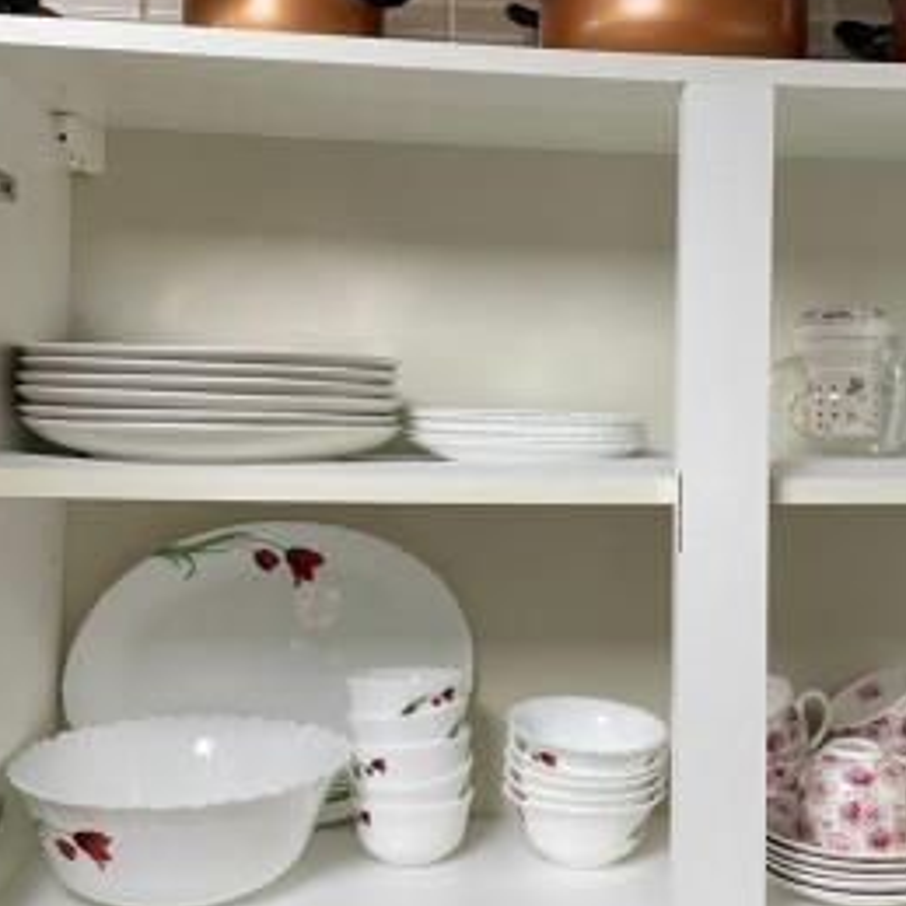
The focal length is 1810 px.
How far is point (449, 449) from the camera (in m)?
1.342
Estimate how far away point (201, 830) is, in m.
1.252
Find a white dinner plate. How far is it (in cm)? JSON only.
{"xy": [260, 627], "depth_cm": 148.8}
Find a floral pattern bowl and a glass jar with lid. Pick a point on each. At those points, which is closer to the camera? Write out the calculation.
Floral pattern bowl: at (176, 806), depth: about 124.4 cm
Glass jar with lid: at (834, 383), depth: about 142.2 cm
Depths: 124.4 < 142.2
Answer: floral pattern bowl
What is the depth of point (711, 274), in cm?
126.2
